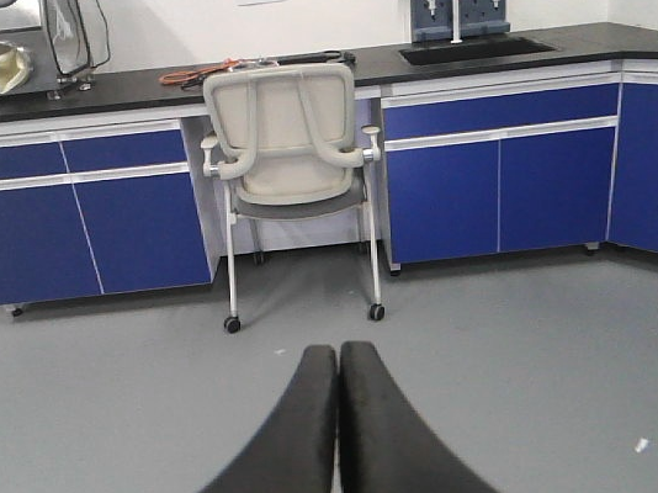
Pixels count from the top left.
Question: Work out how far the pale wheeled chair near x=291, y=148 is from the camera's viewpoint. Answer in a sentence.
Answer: Along the camera's viewing axis, the pale wheeled chair near x=291, y=148 is 5.9 ft out.

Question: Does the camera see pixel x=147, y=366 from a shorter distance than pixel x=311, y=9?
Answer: Yes.

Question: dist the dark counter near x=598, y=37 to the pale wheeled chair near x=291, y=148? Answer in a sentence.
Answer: The segment joining the dark counter near x=598, y=37 and the pale wheeled chair near x=291, y=148 has a length of 4.0 ft.

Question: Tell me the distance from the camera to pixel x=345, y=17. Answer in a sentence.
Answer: In camera coordinates, pixel x=345, y=17 has a depth of 8.1 ft.

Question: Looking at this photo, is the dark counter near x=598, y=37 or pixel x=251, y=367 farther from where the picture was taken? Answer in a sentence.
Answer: Ranking the dark counter near x=598, y=37 and pixel x=251, y=367 by depth, the farther comes out as the dark counter near x=598, y=37.

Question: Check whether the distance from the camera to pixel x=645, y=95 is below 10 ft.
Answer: Yes.

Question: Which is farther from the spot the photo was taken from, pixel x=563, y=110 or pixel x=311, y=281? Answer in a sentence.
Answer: Out of pixel x=563, y=110 and pixel x=311, y=281, the one further from the camera is pixel x=311, y=281.

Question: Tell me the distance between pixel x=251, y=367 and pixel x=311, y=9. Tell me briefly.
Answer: Straight-line distance, pixel x=251, y=367 to pixel x=311, y=9: 4.8 ft.

